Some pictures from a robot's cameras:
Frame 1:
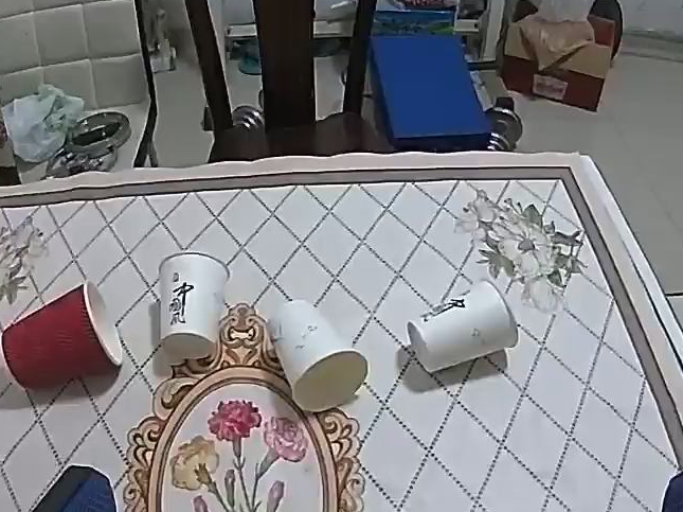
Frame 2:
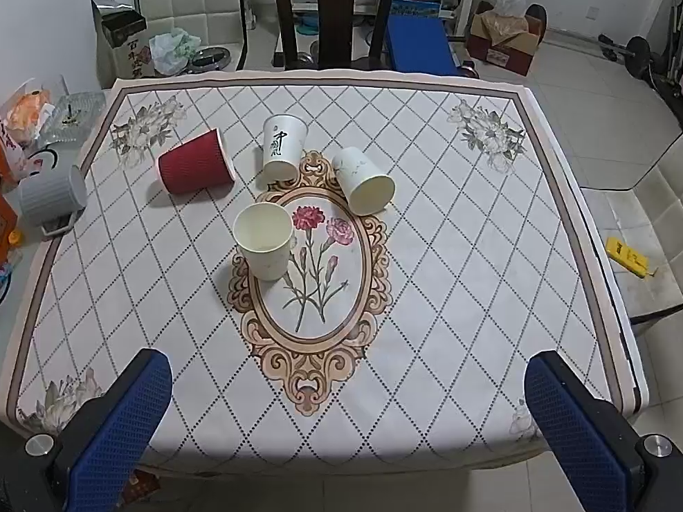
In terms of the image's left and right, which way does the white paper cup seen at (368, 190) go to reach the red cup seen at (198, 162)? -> Left
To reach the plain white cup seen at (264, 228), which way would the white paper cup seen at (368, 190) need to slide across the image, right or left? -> Left
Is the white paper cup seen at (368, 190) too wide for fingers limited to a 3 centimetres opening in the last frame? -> Yes
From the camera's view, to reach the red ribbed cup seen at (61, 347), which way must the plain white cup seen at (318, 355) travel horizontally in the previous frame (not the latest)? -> Left
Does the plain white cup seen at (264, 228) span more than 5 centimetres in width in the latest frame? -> Yes
